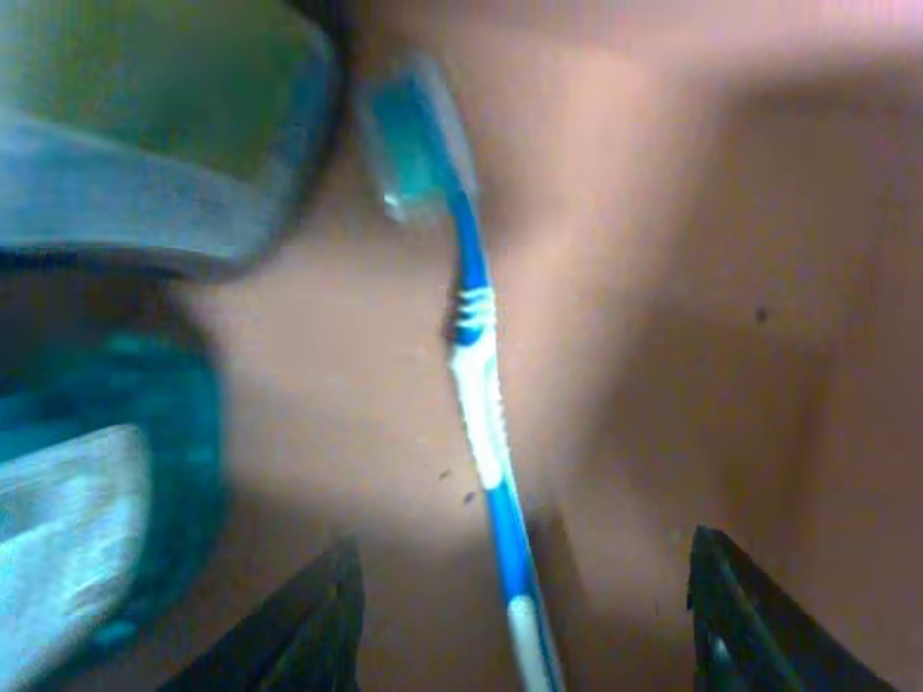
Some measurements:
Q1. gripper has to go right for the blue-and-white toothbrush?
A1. no

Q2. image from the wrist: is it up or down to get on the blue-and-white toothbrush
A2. up

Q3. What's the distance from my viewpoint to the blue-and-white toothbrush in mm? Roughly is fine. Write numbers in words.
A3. one hundred fifty-seven millimetres

